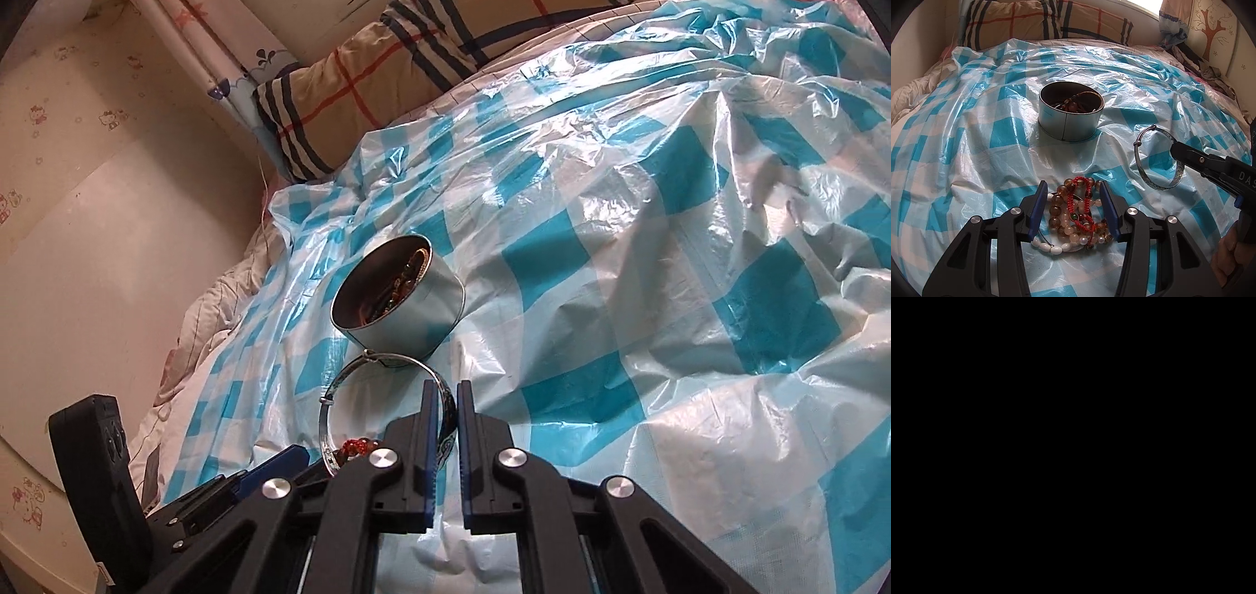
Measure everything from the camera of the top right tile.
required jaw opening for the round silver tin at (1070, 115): 87 millimetres.
